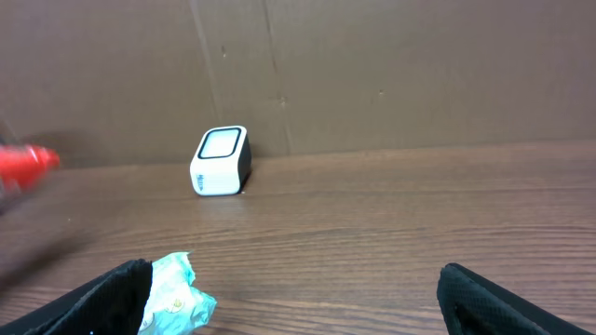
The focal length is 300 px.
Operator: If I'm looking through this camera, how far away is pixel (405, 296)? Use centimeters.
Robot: 29.4 centimeters or so.
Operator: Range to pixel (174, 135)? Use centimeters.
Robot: 69.4 centimeters.
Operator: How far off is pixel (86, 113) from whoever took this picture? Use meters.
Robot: Roughly 0.720 meters.
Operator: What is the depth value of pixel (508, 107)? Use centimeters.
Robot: About 52.7 centimeters.
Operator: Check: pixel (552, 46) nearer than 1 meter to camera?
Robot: Yes
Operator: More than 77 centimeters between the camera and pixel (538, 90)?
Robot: No
